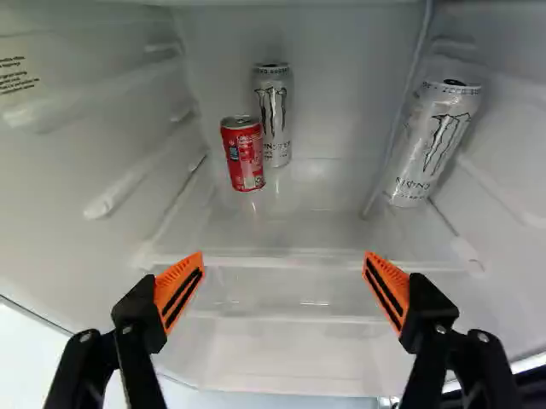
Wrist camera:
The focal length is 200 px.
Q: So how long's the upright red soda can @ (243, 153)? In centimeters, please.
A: ~10.7 centimetres.
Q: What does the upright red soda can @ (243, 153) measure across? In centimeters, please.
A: ~5.1 centimetres.
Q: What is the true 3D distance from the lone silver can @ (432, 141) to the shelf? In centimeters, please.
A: ~30.5 centimetres.
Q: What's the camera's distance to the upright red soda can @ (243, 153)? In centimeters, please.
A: ~27.7 centimetres.
